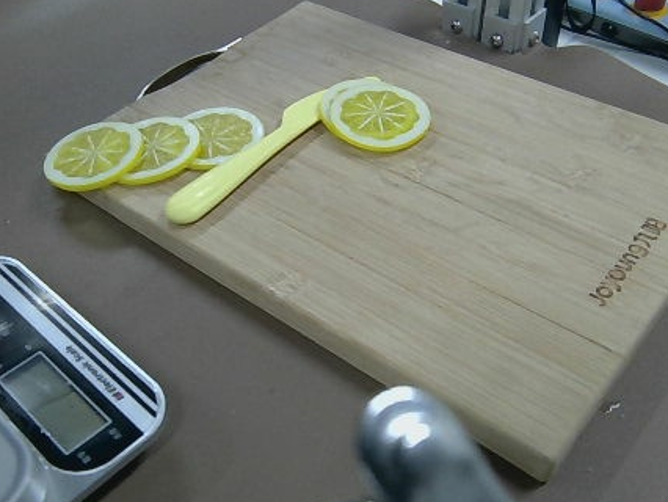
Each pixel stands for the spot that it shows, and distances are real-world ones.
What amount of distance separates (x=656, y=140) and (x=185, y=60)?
308mm

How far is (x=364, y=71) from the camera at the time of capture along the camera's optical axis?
0.476 meters

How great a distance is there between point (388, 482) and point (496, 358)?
0.405 feet

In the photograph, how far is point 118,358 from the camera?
0.307 meters

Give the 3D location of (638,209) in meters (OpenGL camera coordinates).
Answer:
(0.154, 0.021, -0.370)

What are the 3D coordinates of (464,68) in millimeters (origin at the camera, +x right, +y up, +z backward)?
(84, 117, -474)

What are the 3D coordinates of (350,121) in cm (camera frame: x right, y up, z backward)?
(0.9, 7.3, -41.7)

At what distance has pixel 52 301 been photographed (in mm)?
332

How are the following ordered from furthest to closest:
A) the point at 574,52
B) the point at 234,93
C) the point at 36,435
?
the point at 574,52
the point at 234,93
the point at 36,435

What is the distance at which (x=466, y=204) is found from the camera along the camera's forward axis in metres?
0.377

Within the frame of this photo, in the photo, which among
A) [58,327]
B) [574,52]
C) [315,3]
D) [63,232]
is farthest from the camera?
[315,3]

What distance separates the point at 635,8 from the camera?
0.701 metres

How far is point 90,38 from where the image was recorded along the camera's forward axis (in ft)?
1.838

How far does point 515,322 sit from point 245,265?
12.9 centimetres

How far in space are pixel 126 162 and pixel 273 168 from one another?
3.17 inches

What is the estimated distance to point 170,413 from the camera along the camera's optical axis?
310 mm

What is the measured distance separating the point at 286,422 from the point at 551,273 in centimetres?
14.1

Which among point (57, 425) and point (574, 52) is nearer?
point (57, 425)

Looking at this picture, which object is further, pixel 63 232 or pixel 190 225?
pixel 63 232

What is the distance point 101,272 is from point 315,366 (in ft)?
0.427

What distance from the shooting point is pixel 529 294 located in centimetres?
33.1

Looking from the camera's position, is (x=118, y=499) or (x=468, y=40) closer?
(x=118, y=499)

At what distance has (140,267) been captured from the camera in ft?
1.236
